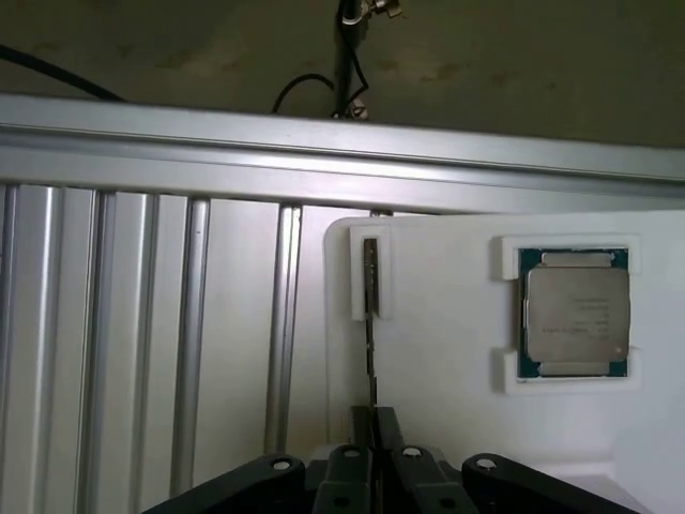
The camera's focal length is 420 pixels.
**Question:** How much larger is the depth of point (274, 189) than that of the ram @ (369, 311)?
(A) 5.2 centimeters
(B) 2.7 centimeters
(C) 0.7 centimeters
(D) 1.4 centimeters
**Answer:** B

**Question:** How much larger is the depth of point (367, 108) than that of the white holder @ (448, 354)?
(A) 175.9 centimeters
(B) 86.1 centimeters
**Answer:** B

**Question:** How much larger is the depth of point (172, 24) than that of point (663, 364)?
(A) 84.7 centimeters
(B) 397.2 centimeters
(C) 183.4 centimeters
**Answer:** A

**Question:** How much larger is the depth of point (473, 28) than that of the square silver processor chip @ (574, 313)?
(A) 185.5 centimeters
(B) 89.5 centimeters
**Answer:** B

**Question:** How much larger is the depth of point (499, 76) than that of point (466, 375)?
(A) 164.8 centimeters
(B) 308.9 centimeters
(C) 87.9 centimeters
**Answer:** C

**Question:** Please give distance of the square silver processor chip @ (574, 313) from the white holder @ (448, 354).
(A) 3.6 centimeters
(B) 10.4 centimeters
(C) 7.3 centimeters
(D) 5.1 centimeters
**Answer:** D

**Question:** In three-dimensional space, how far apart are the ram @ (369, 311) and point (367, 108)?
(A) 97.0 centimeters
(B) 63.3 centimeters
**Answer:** A

